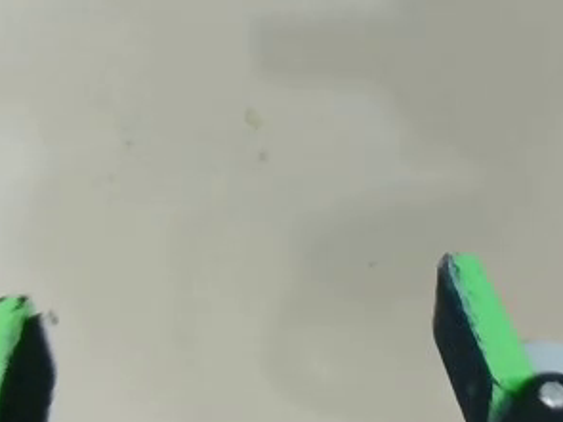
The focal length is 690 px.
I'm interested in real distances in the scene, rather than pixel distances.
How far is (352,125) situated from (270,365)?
18.1 centimetres

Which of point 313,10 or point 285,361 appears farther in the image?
point 285,361

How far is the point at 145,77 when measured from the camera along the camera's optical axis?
42.4 centimetres

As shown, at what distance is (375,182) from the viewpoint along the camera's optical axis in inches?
15.91

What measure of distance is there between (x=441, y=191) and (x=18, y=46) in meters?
0.298

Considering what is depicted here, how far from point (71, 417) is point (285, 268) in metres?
0.254

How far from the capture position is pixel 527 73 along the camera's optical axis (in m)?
0.357

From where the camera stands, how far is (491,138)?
37.5 cm

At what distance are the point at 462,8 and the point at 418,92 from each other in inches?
2.11

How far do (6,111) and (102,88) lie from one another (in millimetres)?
86

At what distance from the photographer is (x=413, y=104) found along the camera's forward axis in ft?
1.252

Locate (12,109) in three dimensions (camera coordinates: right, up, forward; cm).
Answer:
(-19.2, 6.8, 46.3)

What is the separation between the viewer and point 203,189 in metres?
0.439

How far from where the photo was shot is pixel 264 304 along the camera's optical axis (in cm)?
45.5

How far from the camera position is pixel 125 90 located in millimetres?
431

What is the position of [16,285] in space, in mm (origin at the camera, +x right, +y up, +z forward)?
(-209, -62, 518)

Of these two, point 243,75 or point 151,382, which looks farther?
point 151,382

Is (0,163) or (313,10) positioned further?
(0,163)

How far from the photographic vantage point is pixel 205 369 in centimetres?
48.9

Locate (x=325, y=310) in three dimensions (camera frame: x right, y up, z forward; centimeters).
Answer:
(2.8, -6.5, 44.4)

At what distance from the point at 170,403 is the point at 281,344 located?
113 mm
